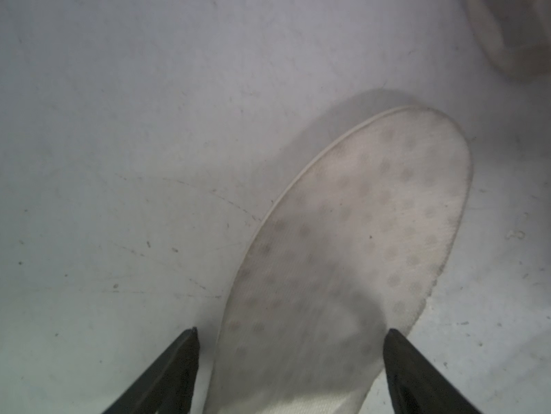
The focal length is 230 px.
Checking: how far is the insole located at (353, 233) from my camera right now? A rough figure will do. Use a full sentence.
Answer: The insole located at (353, 233) sits 0.09 m from the camera.
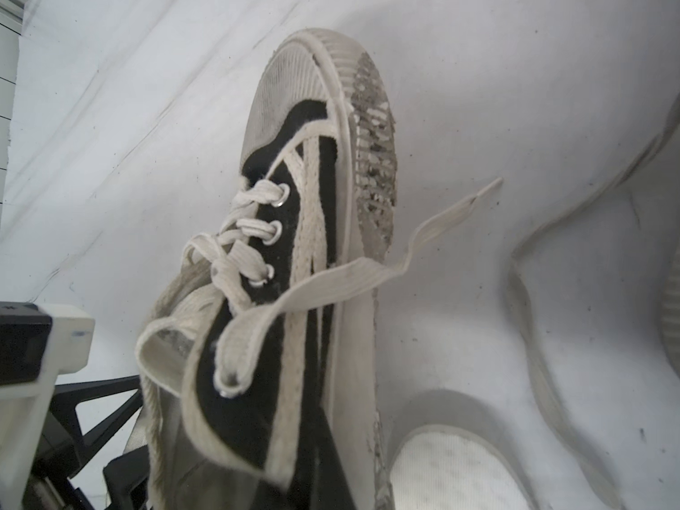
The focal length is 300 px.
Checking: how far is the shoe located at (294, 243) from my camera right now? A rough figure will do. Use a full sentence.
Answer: The shoe located at (294, 243) sits 0.10 m from the camera.
